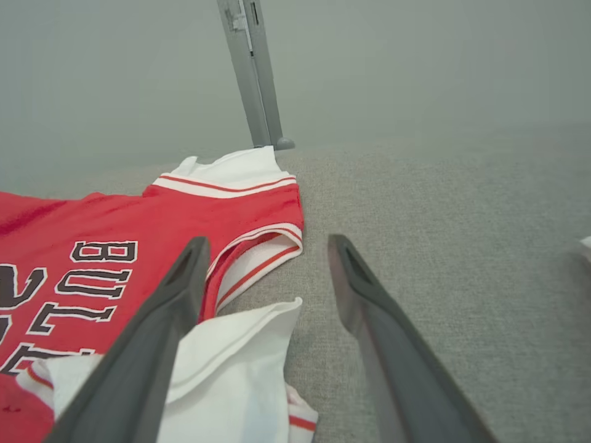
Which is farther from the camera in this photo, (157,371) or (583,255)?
(583,255)

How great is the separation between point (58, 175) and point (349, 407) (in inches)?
38.66

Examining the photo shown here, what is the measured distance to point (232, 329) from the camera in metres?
0.153

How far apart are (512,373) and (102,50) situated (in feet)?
2.565

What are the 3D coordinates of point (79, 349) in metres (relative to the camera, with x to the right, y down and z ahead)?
(-0.138, 0.083, 0.178)

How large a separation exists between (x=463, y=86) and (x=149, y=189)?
1.925 feet

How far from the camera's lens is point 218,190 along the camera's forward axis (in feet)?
0.964

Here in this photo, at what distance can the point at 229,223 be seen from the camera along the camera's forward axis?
255mm

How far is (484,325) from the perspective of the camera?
0.578ft

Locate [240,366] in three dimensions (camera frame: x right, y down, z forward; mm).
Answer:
(-27, 70, 146)

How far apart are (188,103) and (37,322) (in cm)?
55.9

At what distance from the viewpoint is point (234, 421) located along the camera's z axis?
5.13 inches

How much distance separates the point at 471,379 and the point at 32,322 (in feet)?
0.898

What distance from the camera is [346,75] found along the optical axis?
598 millimetres

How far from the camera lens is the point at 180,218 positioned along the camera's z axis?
269 millimetres

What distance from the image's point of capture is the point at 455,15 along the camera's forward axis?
1.726ft

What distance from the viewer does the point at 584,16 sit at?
20.14 inches

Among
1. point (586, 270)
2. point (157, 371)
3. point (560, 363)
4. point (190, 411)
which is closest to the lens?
point (157, 371)

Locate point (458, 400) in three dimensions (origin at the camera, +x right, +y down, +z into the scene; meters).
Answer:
(0.030, 0.033, 0.060)

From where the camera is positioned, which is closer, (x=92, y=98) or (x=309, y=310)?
(x=309, y=310)

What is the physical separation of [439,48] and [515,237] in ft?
1.546

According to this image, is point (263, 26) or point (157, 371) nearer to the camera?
point (157, 371)

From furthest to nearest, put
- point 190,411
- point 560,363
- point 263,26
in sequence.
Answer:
point 263,26
point 560,363
point 190,411
